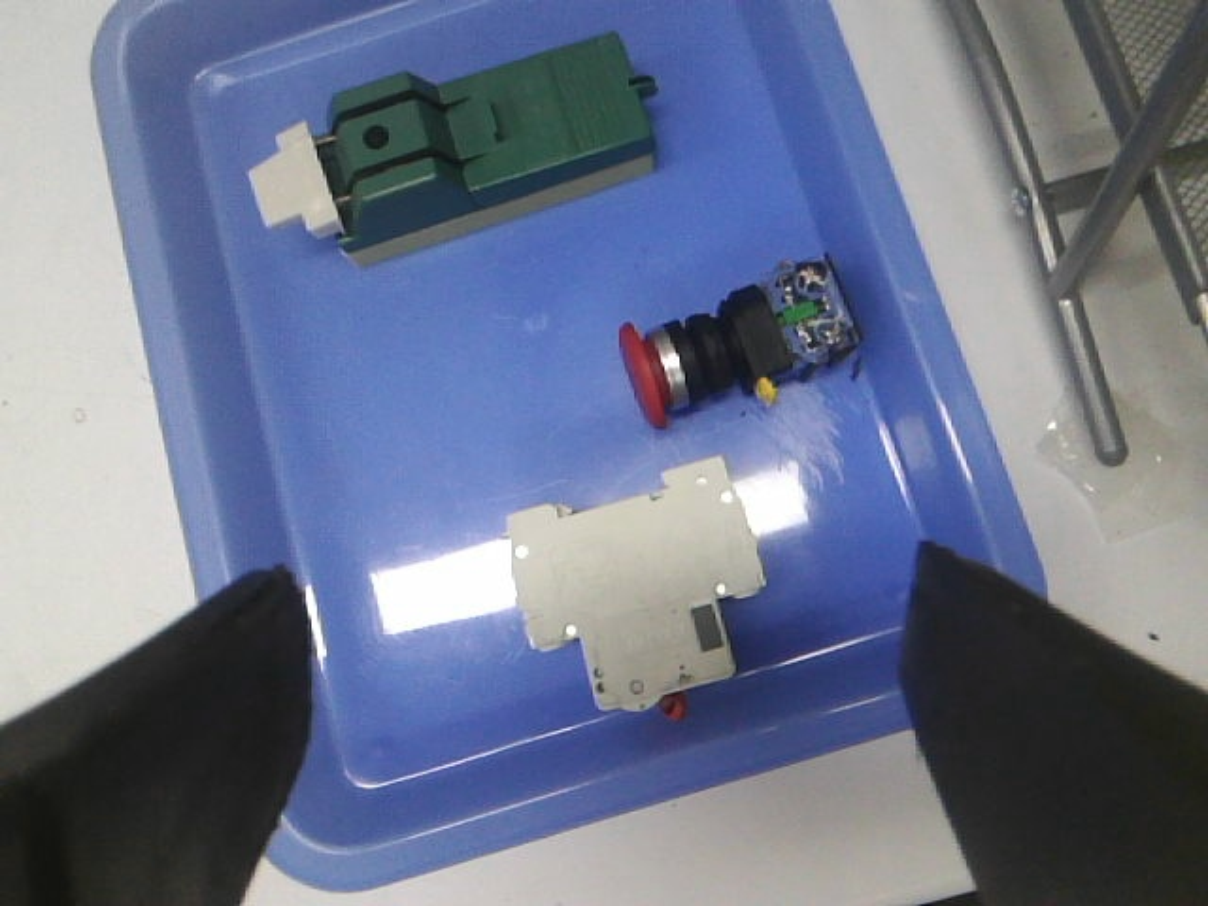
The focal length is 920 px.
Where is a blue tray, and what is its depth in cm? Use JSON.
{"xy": [323, 435], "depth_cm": 34.9}
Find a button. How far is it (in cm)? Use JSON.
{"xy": [727, 348], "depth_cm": 31.6}
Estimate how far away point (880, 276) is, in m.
0.32
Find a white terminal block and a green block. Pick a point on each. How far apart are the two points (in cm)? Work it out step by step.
White terminal block: pixel (633, 604), depth ≈ 29.3 cm
Green block: pixel (474, 153), depth ≈ 32.9 cm
Gap across the image ≈ 16.2 cm
Depth gap = 32.9 - 29.3 = 3.6 cm
Distance = sqrt(gap across the image^2 + depth gap^2) = sqrt(16.2^2 + 3.6^2) = 16.6 cm
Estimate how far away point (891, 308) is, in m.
0.31
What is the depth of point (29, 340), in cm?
37.0
